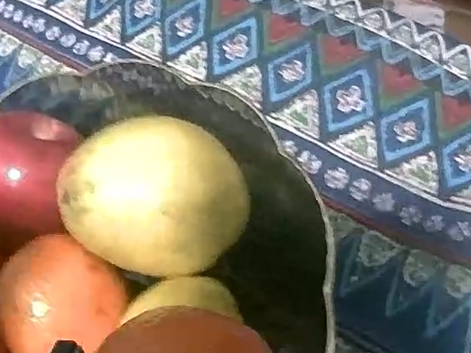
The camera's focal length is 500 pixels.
Could you tell me whether the yellow fruit at pixel [152, 192] would fit into a gap 9.8 cm wide?
yes

What's the depth of the yellow fruit at pixel [152, 192] in this frame? Report lengths in centimetres.
18.7 cm

How far into the scene is the red apple at pixel [17, 151], counting from the camera? Report lengths in centimetres.
22.1 cm

